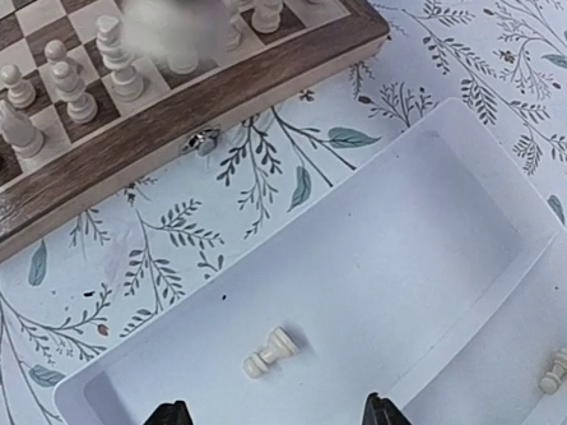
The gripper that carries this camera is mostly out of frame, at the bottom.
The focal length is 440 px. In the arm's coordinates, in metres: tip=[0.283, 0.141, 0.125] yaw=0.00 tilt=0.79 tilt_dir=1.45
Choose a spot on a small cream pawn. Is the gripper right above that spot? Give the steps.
Small cream pawn: pixel (279, 347)
Going straight down, the gripper lands at: (247, 382)
Error right in the picture ≈ 0.016 m
Error up in the picture ≈ 0.018 m
Picture right, in the arm's axes = (cos(yaw), sin(yaw)) = (cos(0.00), sin(0.00)) = (1.000, 0.000)
Picture up, in the arm's axes = (-sin(yaw), cos(yaw)) = (0.000, 1.000)
Move = error right × picture right + error up × picture up = 0.016 × (1.000, 0.000) + 0.018 × (0.000, 1.000) = (0.016, 0.018) m
Goal = tip + move = (0.283, 0.141) + (0.016, 0.018) = (0.299, 0.159) m
Length of the move = √(0.016² + 0.018²) = 0.024 m
Lined up (within 0.02 m)? 0.024 ≥ 0.02, so no
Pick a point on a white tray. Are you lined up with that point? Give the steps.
White tray: pixel (432, 285)
Going straight down, the gripper lands at: (247, 382)
Error right in the picture ≈ 0.103 m
Error up in the picture ≈ 0.047 m
Picture right, in the arm's axes = (cos(yaw), sin(yaw)) = (cos(0.00), sin(0.00)) = (1.000, 0.000)
Picture up, in the arm's axes = (-sin(yaw), cos(yaw)) = (0.000, 1.000)
Move = error right × picture right + error up × picture up = 0.103 × (1.000, 0.000) + 0.047 × (0.000, 1.000) = (0.103, 0.047) m
Goal = tip + move = (0.283, 0.141) + (0.103, 0.047) = (0.386, 0.188) m
Length of the move = √(0.103² + 0.047²) = 0.113 m
Lined up (within 0.02 m)? 0.113 ≥ 0.02, so no
